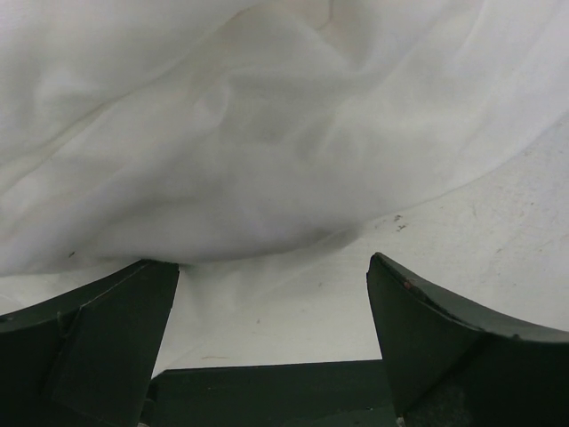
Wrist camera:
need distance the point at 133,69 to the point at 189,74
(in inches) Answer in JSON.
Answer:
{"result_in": 0.7}
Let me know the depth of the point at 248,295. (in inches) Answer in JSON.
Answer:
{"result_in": 6.9}
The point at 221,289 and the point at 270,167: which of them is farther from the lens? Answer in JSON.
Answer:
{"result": "point at 221,289"}
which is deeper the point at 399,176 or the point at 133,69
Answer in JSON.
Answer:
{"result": "point at 399,176"}
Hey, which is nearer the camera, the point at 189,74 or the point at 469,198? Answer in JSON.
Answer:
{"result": "point at 189,74"}
